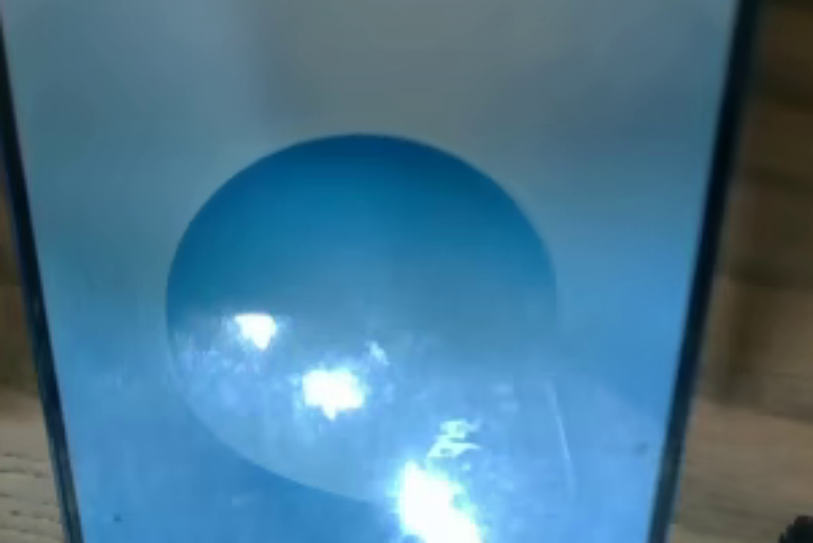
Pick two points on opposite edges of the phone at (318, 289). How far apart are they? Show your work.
True span ≈ 7.4 cm
Edge pixels: (25, 289), (706, 289)
Span in the image = 706 - 25 = 681 px
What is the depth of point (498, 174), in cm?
9.0
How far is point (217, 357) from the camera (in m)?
0.098
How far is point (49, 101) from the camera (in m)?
0.088
